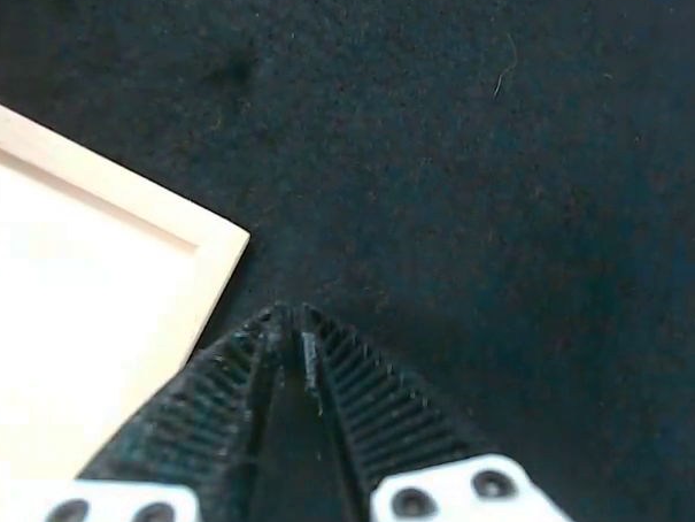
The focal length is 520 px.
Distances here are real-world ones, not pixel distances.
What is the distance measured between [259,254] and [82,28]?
0.260 ft

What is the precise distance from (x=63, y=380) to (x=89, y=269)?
28 millimetres

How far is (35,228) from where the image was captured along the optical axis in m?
0.133

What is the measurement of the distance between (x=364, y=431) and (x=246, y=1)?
12.7 centimetres

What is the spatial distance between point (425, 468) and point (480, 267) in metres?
0.088

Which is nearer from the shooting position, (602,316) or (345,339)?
(345,339)

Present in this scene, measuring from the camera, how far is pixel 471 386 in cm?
15.7

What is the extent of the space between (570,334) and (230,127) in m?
0.121

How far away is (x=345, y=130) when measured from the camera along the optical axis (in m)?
0.155

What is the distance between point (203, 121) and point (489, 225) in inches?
3.57

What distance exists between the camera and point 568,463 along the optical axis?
16.1cm

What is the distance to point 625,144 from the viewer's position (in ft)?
0.573

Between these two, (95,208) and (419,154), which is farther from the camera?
(419,154)

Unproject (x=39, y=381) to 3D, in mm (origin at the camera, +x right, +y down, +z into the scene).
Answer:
(-78, 30, 131)

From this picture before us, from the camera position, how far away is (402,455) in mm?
85

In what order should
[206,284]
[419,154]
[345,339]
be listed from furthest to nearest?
[419,154]
[206,284]
[345,339]

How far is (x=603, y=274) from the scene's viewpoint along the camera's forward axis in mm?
169

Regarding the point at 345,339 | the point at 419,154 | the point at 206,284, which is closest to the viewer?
the point at 345,339

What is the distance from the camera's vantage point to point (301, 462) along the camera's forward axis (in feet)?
0.472

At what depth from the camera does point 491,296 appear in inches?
6.32

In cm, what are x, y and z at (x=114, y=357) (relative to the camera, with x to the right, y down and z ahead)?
(-6.0, 2.5, 13.5)

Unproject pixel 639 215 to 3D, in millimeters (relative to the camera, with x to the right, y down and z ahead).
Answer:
(95, -15, 174)

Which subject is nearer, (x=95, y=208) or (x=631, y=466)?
(x=95, y=208)
